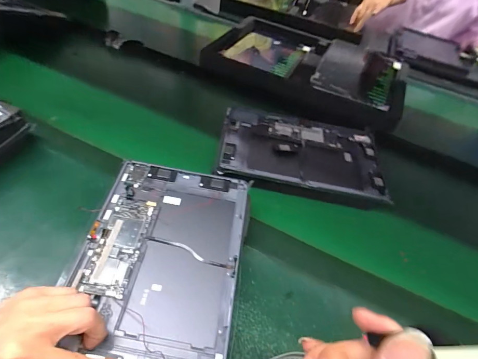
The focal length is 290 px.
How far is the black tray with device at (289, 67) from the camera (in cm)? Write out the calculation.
Edges: (200, 51), (403, 107)
Real span ≈ 49.7 cm
Apparent span = √((403 - 200)² + (107 - 51)²) = 211 px
Depth = focal length · real span / apparent span = 290 · 49.7 / 211 = 68.3 cm
